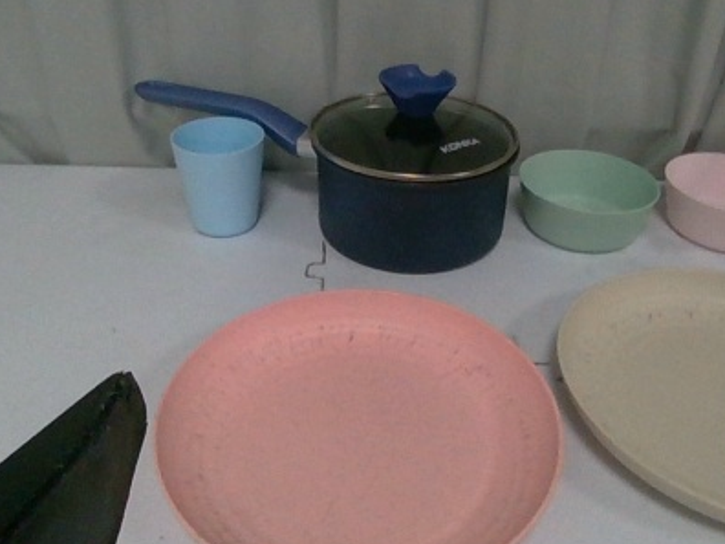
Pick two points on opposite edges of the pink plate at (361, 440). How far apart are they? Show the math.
True size ≈ 21.8 cm
Edges: (156, 446), (561, 446)
Apparent size = 561 - 156 = 405 px
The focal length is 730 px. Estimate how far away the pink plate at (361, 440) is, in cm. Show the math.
Distance = focal length * true size / apparent size = 730 * 21.8 / 405 = 39.3 cm
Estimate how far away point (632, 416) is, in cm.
44.4
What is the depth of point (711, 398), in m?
0.46
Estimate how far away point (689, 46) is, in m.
0.64
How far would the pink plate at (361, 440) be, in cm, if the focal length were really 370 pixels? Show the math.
Distance = focal length * true size / apparent size = 370 * 21.8 / 405 = 19.9 cm
